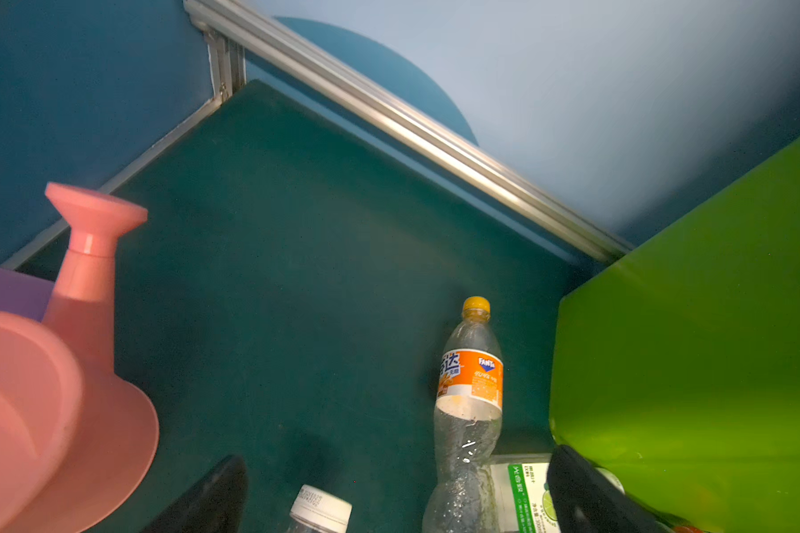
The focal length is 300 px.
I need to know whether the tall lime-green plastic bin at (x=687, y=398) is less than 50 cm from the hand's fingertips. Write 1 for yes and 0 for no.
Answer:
1
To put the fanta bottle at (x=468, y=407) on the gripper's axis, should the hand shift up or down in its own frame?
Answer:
down
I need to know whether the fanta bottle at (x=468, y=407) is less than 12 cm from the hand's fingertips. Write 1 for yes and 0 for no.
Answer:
0
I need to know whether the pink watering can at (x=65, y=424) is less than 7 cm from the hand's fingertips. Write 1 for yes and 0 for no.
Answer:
0
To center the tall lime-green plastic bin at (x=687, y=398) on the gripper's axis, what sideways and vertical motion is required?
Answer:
right 23.2 cm, down 8.6 cm
